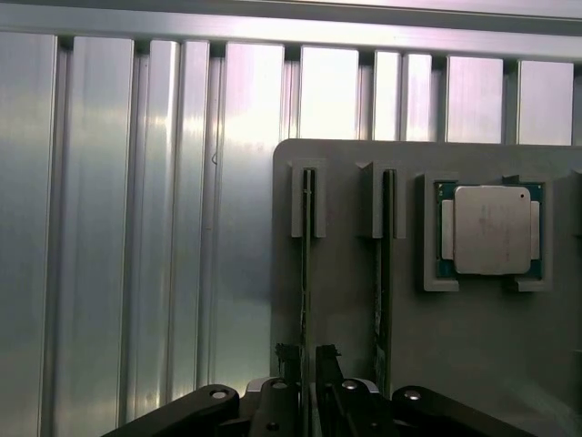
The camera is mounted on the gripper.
Looking at this photo, what's the depth of the ram near <306, 273>? No need to be exact.

around 159 millimetres

Looking at this photo, what's the depth of the spot at pixel <45, 49>? No need to be exact.

around 184 millimetres

Looking at this photo, what's the depth of the spot at pixel <48, 76>? No need to be exact.

around 184 millimetres

Looking at this photo, what's the depth of the processor chip near <490, 228>? No need to be exact.

around 170 millimetres

Looking at this photo, what's the depth of the grey holder near <350, 172>? No need to be exact.

around 182 millimetres

Looking at this photo, what's the depth of the spot at pixel <546, 112>? No need to be exact.

around 193 millimetres

